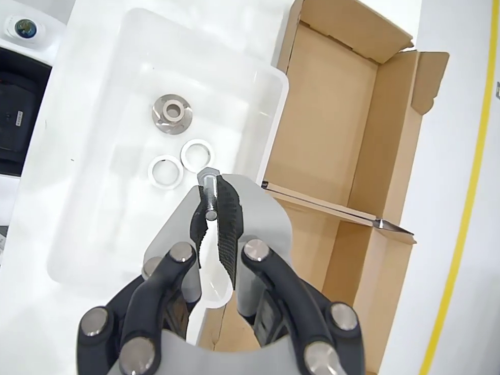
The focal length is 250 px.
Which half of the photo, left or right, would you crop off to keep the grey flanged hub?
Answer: right
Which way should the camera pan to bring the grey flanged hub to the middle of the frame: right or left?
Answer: left
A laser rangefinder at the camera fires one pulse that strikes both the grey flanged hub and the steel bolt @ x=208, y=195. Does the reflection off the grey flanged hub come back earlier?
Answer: no
